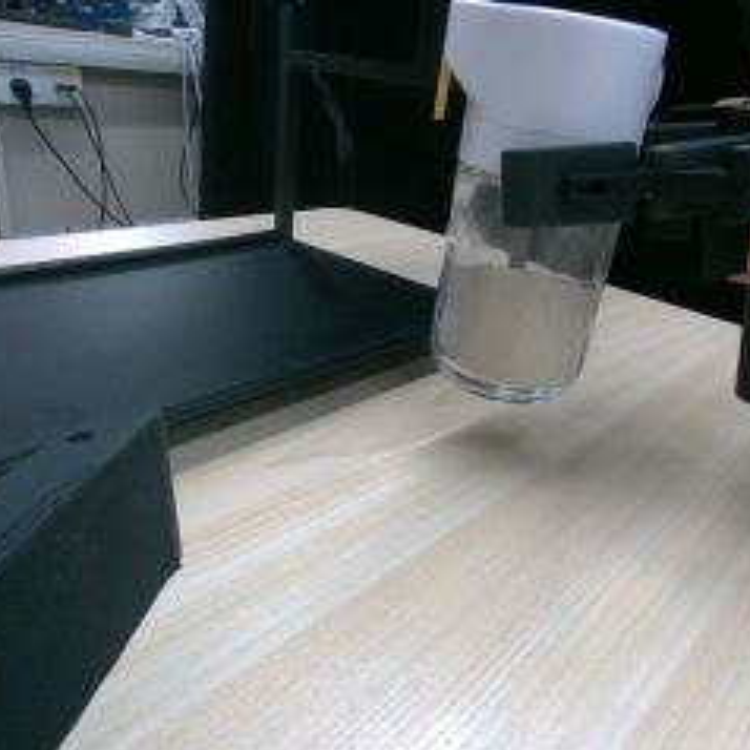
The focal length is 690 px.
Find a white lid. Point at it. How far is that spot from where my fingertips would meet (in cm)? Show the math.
Where the fingertips would meet: at (506, 424), depth ≈ 11.4 cm
White lid: at (556, 70), depth ≈ 19.7 cm
Ahead = object depth - fingertip depth = 19.7 - 11.4 = 8.3 cm
Right of the fingertips ≈ 2.2 cm
Down from the fingertips ≈ -9.7 cm
Distance = √(ahead² + right² + down²) = √(8.3² + 2.2² + (-9.7)²) = 13.0 cm
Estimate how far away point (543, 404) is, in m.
0.31
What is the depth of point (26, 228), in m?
1.49
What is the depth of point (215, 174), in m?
1.51
